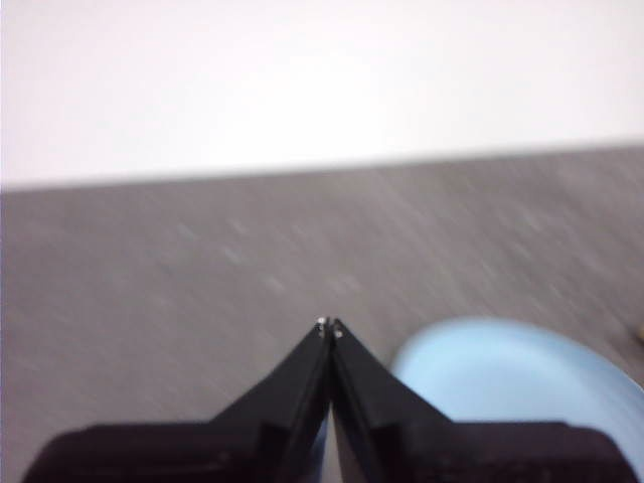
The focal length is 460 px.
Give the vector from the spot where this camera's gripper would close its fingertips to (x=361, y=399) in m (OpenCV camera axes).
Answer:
(0.006, 0.003, -0.047)

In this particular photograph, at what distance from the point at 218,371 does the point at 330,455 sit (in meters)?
0.116

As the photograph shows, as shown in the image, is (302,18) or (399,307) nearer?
(399,307)

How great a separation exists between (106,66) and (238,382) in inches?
19.38

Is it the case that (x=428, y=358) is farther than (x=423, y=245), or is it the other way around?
(x=423, y=245)

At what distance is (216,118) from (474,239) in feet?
1.377

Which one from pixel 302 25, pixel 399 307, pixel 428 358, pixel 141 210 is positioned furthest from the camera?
pixel 302 25

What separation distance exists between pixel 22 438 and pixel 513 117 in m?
0.807

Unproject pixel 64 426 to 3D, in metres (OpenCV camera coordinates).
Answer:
(-0.188, 0.131, 0.326)

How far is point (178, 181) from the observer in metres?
0.710

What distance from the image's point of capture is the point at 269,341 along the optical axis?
411 millimetres

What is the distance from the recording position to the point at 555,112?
2.671 feet

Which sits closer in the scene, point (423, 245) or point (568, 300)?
point (568, 300)

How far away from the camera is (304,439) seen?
8.6 centimetres

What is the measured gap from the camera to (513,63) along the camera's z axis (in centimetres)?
76.1

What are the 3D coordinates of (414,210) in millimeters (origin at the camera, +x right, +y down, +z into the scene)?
(121, -45, 653)

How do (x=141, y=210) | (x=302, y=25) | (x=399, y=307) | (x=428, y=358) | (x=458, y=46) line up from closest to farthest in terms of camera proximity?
1. (x=428, y=358)
2. (x=399, y=307)
3. (x=141, y=210)
4. (x=302, y=25)
5. (x=458, y=46)

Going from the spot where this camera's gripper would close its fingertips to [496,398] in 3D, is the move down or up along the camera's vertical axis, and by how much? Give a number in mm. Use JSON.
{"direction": "down", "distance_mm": 96}

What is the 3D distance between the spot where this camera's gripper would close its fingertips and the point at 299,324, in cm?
30.5

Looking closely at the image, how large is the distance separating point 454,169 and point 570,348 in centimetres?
47.2

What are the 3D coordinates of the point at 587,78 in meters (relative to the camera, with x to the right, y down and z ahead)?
(0.445, -0.283, 0.794)

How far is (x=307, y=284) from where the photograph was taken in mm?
487

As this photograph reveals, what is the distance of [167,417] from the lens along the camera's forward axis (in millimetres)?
338

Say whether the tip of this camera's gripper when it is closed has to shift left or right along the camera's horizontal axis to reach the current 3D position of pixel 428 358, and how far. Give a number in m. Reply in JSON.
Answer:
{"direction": "right", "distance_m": 0.084}

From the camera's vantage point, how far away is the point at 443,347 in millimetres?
398

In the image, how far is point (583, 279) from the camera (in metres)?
0.521
